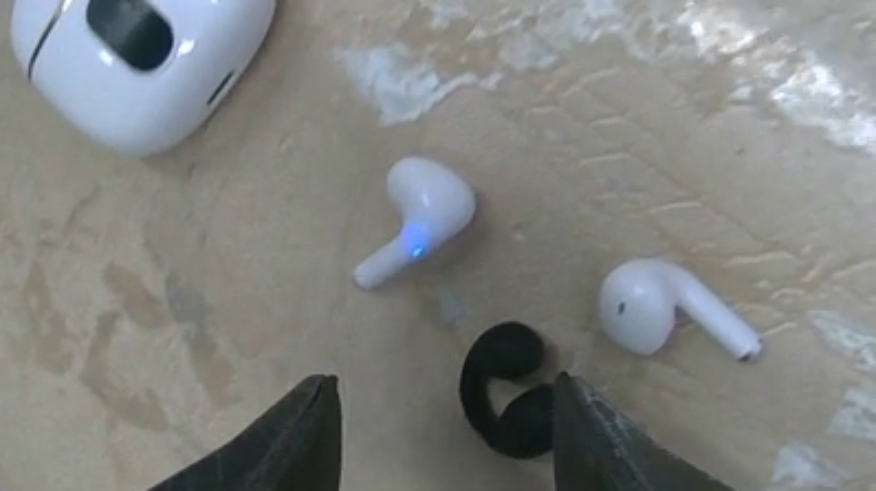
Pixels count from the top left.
Operator: Relative to my fingertips, how far to the side is the white charging case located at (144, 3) (centimetres)?
Robot: 6 cm left
Operator: How far ahead, along the approach direction, is the white charging case from the gripper fingers (centimetres)?
Robot: Around 6 cm
